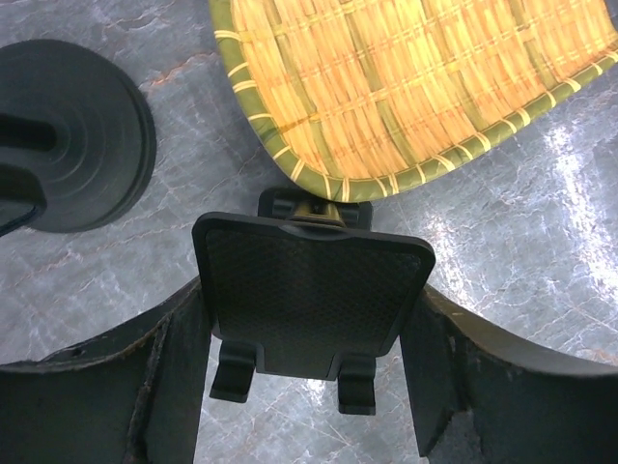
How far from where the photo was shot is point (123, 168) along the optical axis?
8.61 inches

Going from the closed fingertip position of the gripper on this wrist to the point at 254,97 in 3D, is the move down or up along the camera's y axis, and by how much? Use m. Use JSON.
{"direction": "up", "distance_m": 0.091}

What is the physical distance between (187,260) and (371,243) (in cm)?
16.9

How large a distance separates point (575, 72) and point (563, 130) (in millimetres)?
44

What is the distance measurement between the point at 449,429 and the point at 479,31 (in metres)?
0.220

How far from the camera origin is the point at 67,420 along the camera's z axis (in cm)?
5.6

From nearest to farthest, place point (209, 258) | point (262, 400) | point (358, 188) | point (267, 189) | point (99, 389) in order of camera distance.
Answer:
point (99, 389)
point (209, 258)
point (358, 188)
point (267, 189)
point (262, 400)

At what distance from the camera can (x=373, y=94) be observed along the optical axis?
0.227 m

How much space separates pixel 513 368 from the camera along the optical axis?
61 mm

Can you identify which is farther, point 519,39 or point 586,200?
point 586,200

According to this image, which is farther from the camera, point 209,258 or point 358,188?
point 358,188

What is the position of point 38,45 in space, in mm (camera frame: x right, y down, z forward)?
(-155, -105, 209)

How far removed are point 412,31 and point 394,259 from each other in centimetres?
17.6

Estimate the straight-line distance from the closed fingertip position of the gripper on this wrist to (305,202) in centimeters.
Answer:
6.4

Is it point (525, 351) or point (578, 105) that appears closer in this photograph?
point (525, 351)

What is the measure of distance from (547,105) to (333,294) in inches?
6.84

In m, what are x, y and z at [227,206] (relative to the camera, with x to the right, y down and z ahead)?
(-0.055, -0.017, 0.239)

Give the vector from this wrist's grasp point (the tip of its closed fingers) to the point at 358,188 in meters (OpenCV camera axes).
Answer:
(0.026, -0.043, 0.056)

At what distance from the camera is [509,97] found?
0.214 meters

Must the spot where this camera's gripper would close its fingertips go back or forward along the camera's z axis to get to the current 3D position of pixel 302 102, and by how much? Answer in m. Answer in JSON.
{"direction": "forward", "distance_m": 0.070}

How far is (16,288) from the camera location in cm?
24.0

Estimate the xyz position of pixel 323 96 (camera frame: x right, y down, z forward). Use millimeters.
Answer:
(6, -81, 224)

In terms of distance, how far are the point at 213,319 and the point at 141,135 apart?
139 mm

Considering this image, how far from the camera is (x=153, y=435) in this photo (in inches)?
3.24

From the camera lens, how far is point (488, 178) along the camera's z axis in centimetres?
24.4

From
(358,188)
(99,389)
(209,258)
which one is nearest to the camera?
(99,389)

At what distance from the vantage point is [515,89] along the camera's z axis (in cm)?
21.4
